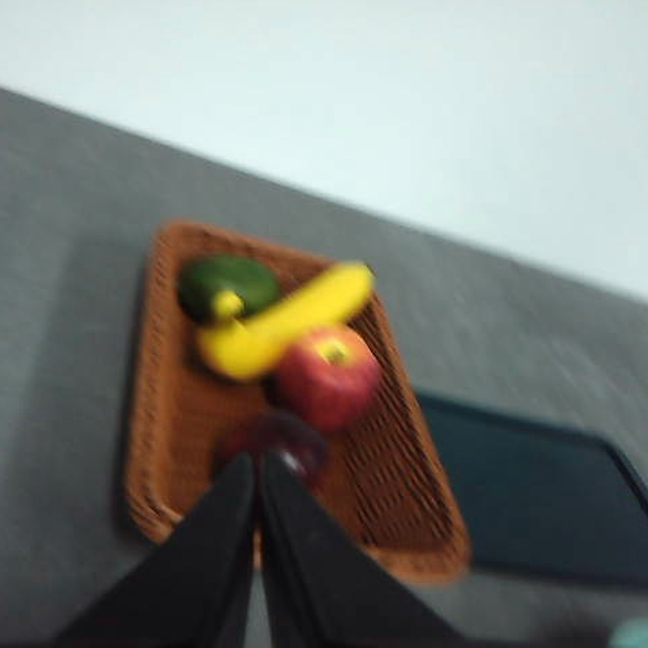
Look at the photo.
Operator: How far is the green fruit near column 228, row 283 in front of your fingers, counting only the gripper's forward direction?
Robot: About 13.4 inches
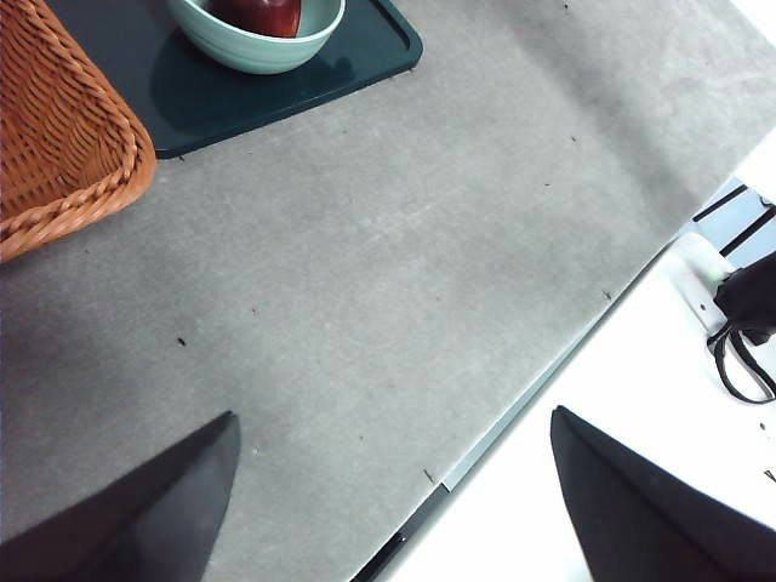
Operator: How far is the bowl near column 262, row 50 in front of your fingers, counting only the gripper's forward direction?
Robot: About 10.5 inches
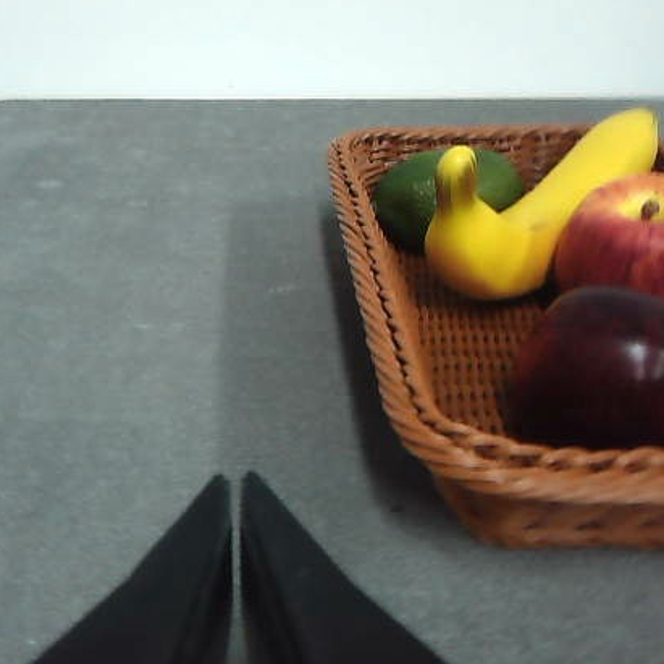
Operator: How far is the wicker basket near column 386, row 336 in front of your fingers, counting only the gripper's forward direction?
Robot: About 5.3 inches
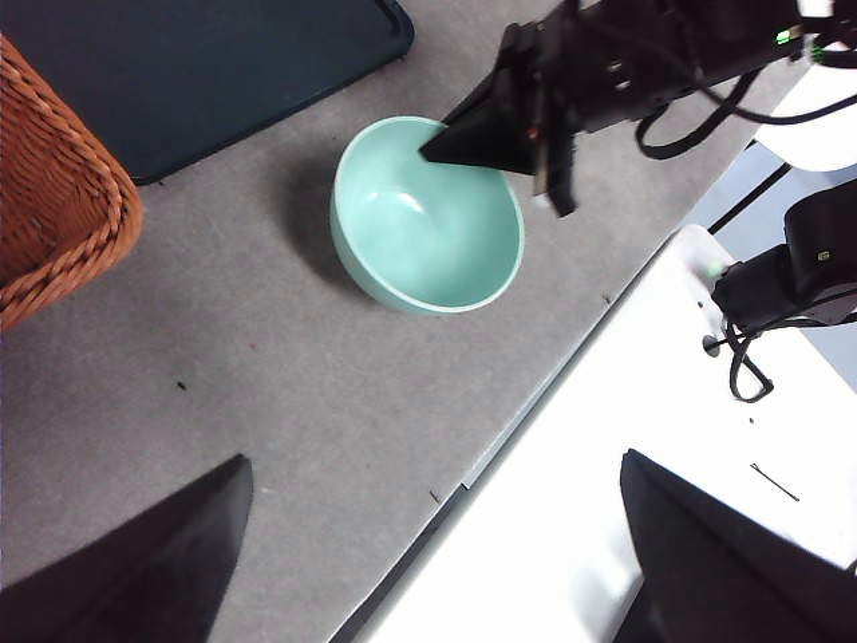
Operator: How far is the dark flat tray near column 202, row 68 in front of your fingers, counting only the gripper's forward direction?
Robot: About 12.5 inches
